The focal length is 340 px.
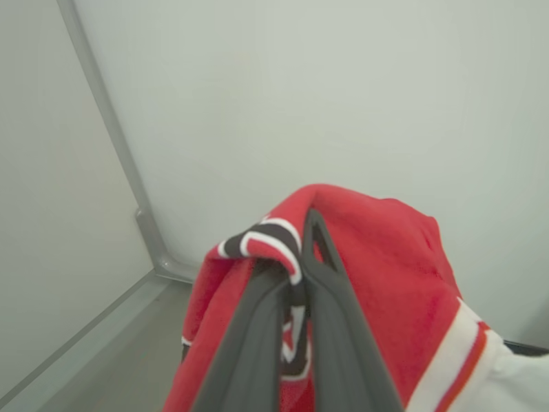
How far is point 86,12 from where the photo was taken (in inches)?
26.15

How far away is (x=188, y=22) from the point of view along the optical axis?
1.881 feet

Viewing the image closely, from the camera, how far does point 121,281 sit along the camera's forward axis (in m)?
0.776

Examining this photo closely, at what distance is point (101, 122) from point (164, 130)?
4.98 inches

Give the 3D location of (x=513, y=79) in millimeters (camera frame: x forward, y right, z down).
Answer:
(389, 279, -148)

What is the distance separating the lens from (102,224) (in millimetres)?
728

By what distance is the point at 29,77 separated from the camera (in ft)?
1.937

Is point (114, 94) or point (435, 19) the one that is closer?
point (435, 19)

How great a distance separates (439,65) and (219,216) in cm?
51.4

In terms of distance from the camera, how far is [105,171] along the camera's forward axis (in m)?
0.724

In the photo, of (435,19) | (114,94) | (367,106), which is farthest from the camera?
(114,94)

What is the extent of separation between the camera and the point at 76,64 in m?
0.653

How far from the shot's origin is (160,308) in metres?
0.883

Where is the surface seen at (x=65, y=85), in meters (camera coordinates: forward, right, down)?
(0.641, -0.391, -0.226)

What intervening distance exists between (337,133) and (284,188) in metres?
0.152

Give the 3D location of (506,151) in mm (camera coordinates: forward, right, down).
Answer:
(429, 297, -69)

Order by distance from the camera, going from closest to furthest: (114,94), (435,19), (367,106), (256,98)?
1. (435,19)
2. (367,106)
3. (256,98)
4. (114,94)

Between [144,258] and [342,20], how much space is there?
2.177ft

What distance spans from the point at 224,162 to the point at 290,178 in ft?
0.477

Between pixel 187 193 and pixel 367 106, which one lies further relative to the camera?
pixel 187 193

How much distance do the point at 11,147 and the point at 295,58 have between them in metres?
0.498

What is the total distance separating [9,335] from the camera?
595mm

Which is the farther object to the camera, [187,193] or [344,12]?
[187,193]
